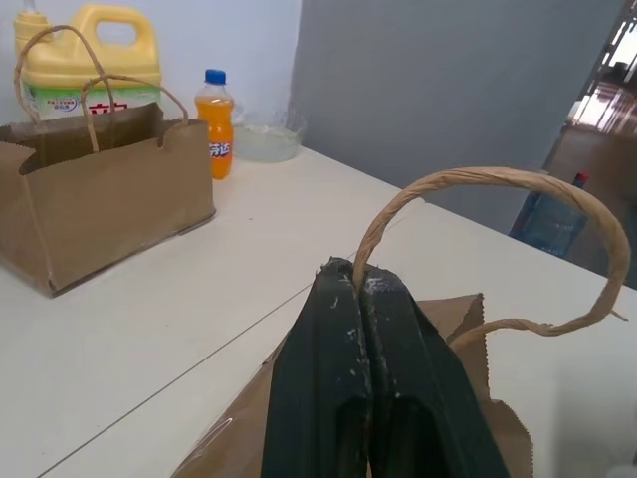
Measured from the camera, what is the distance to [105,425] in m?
0.28

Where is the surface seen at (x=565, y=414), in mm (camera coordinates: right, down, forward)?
(221, 155, 348)

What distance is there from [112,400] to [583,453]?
0.38 m

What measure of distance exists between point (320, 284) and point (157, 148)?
38.3cm

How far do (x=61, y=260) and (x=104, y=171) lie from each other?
3.61 inches

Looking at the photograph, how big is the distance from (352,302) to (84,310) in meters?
0.37

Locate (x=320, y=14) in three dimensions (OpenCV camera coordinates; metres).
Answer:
(0.004, -0.457, 0.776)

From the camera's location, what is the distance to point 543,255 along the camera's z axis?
592 millimetres

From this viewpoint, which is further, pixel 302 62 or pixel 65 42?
pixel 302 62

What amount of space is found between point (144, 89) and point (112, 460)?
412 millimetres

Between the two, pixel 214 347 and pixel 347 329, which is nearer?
pixel 347 329

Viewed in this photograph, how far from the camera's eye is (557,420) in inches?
13.40

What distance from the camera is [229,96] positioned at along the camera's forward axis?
0.58m

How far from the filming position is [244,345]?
361mm

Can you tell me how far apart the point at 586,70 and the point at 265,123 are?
1.851ft

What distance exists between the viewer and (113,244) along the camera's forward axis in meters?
0.41

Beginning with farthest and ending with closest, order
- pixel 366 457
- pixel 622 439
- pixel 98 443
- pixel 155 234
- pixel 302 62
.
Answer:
1. pixel 302 62
2. pixel 155 234
3. pixel 622 439
4. pixel 98 443
5. pixel 366 457

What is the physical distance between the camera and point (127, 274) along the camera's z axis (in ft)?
1.36

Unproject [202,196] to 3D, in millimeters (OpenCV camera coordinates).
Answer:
(-147, -57, 493)

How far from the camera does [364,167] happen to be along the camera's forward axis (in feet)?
2.75

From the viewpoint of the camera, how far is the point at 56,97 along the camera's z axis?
0.42 meters

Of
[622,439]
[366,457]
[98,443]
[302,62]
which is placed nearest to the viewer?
[366,457]

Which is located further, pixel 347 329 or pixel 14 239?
pixel 14 239
